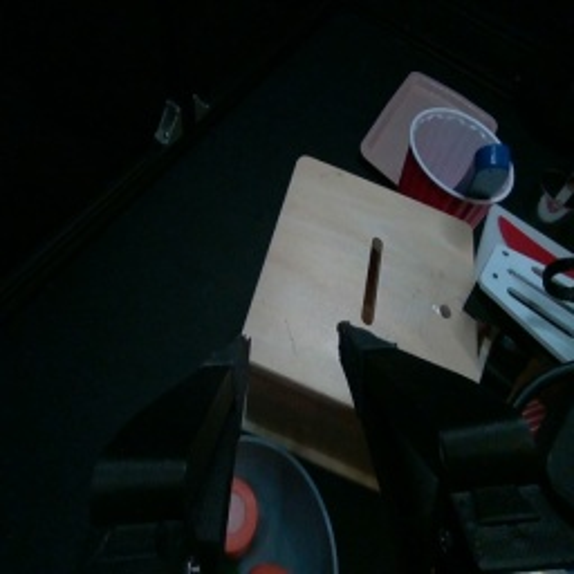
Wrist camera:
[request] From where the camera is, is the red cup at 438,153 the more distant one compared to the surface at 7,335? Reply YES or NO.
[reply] YES.
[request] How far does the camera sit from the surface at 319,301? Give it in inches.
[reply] 8.4 in.
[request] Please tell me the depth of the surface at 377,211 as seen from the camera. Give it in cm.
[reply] 25.2 cm.
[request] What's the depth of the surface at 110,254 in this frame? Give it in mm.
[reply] 318 mm.
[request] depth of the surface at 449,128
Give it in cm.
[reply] 32.7 cm.
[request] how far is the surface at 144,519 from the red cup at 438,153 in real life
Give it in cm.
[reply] 35.0 cm.
